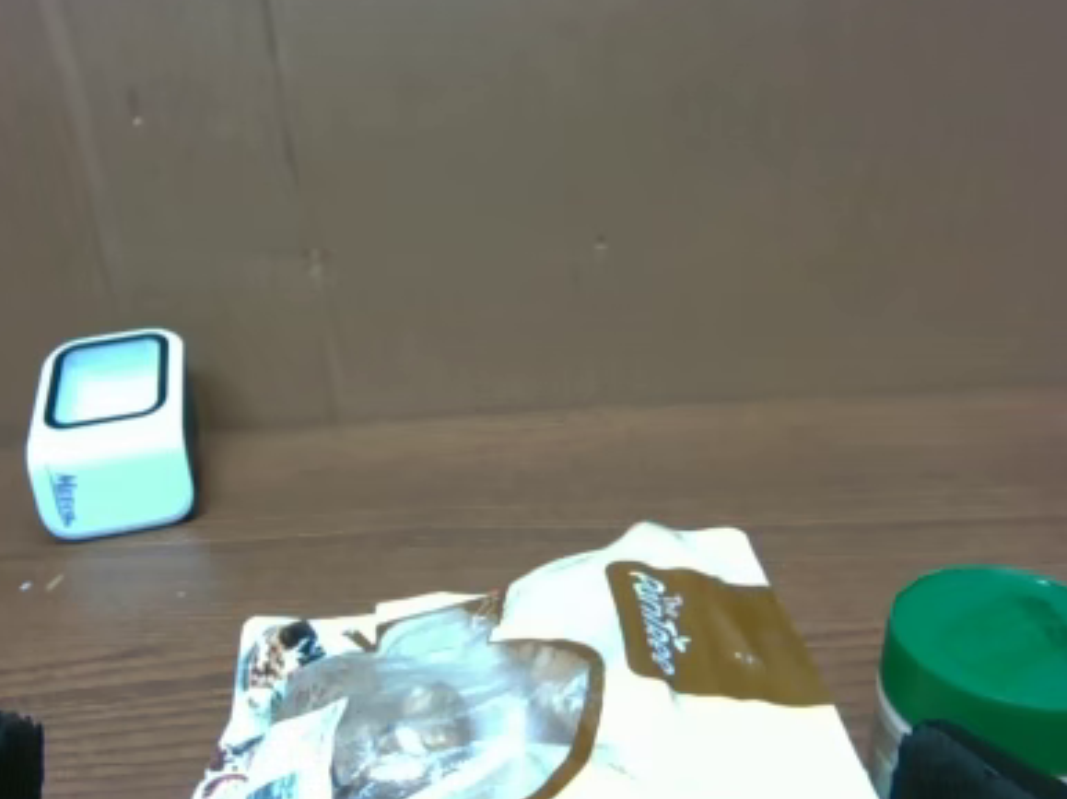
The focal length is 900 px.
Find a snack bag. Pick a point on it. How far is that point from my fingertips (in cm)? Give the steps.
Where the fingertips would meet: at (465, 762), depth ≈ 9.5 cm
Snack bag: at (590, 703), depth ≈ 27.4 cm
Forward = object depth - fingertip depth = 27.4 - 9.5 = 17.9 cm
Right of the fingertips ≈ 3.8 cm
Down from the fingertips ≈ 4.8 cm
Total distance = √(forward² + right² + down²) = √(17.9² + 3.8² + 4.8²) = 18.9 cm
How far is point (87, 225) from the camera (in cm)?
61.3
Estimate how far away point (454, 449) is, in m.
0.593
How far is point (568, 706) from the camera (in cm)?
28.0
